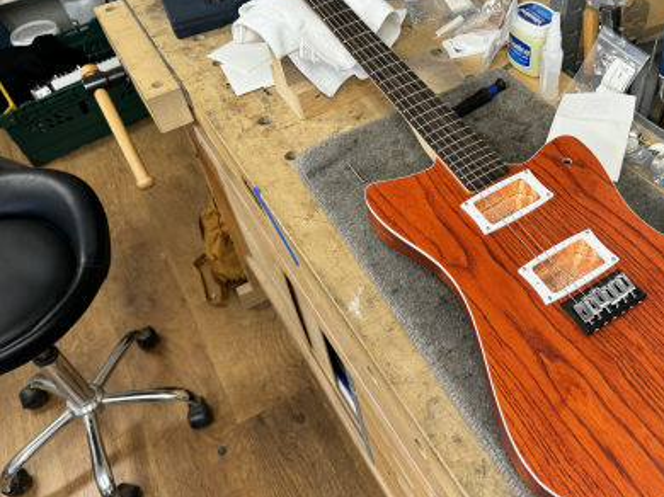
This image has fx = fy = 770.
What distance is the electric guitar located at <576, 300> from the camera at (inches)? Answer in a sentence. Relative to the camera, the electric guitar located at <576, 300> sits at a depth of 31.2 in.
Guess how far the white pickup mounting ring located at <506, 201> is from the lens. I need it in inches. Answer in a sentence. The distance from the camera to the white pickup mounting ring located at <506, 201> comes out to 35.3 in.
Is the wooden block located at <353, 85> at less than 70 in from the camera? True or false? true
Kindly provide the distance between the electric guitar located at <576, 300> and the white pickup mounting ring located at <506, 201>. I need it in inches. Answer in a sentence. A string stretched from the electric guitar located at <576, 300> to the white pickup mounting ring located at <506, 201> would measure 6.3 in.
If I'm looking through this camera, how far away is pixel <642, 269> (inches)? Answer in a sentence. Relative to the camera, pixel <642, 269> sits at a depth of 32.2 in.
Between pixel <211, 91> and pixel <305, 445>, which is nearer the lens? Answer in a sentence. Between pixel <305, 445> and pixel <211, 91>, the one closer to the camera is pixel <211, 91>.
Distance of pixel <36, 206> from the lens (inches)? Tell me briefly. The range from the camera to pixel <36, 206> is 49.7 in.
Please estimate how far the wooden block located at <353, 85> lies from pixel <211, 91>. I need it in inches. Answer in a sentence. The distance separating the wooden block located at <353, 85> and pixel <211, 91> is roughly 8.8 in.
